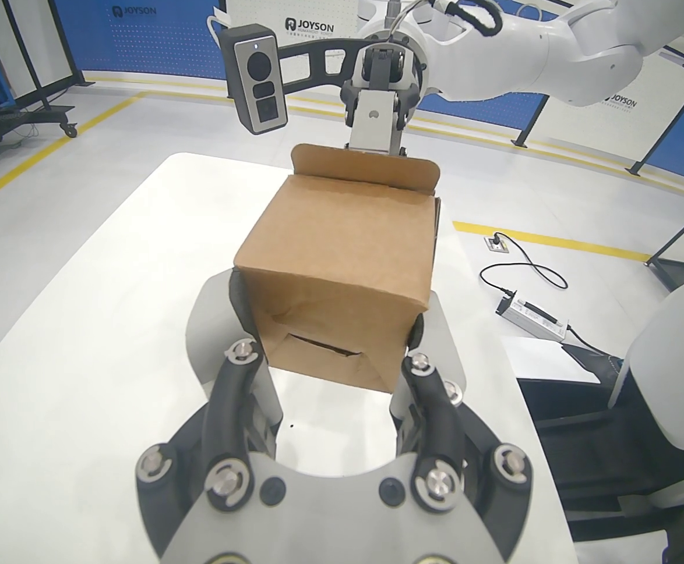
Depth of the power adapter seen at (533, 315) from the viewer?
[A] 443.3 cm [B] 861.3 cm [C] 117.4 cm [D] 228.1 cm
C

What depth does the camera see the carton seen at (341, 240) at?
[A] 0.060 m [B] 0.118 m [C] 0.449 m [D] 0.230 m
B

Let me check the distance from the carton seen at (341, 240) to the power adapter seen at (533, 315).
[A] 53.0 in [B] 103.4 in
A

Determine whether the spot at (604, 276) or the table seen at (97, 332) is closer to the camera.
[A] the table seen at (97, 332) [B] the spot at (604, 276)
A

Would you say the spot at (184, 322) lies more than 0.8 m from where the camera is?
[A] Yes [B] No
B

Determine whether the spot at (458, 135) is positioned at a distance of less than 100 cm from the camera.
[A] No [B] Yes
A

